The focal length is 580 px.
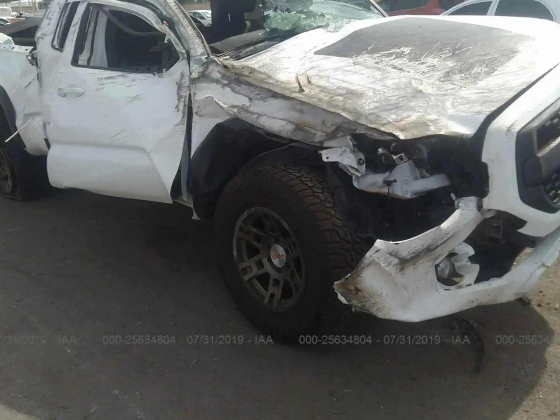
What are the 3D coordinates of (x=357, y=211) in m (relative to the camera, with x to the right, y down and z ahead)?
(0.38, 0.01, 2.87)

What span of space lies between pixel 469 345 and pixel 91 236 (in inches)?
126

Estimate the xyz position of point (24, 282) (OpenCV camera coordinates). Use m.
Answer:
(-1.82, 0.51, 4.21)

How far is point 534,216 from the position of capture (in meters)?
2.59

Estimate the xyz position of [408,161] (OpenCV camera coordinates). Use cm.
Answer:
(59, -22, 267)

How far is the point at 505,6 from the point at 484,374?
311 inches

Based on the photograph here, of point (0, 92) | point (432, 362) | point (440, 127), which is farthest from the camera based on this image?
point (0, 92)

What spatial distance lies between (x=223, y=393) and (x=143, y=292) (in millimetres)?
1283

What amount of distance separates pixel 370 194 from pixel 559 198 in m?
0.88

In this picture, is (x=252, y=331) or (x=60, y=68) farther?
(x=60, y=68)

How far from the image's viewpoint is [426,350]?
10.4 ft

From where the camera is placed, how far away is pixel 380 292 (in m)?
2.52

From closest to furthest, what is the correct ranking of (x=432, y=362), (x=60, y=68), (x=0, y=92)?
(x=432, y=362), (x=60, y=68), (x=0, y=92)

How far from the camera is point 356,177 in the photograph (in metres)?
2.74

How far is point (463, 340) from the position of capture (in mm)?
3207

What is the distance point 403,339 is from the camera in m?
3.29

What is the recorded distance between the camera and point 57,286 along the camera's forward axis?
4130 millimetres

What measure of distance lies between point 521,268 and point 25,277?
11.0 ft

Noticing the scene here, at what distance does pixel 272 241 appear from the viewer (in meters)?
3.14

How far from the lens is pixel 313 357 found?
3.19m

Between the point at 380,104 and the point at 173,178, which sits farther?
the point at 173,178

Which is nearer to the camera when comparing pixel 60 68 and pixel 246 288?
pixel 246 288

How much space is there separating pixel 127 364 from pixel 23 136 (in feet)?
8.80
